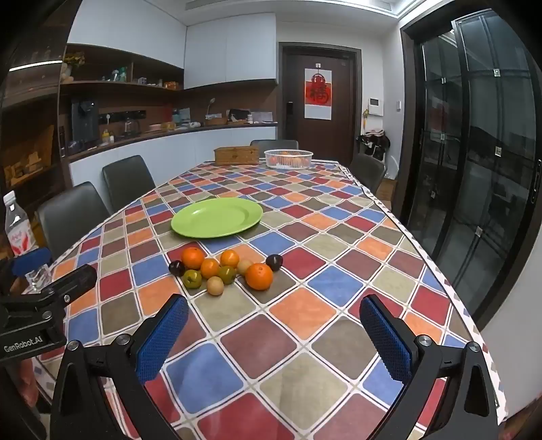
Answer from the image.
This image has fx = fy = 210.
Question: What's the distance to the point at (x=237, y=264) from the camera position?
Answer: 329 millimetres

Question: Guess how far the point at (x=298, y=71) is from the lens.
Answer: 1978 millimetres

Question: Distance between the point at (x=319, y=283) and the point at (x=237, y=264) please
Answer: 133 millimetres

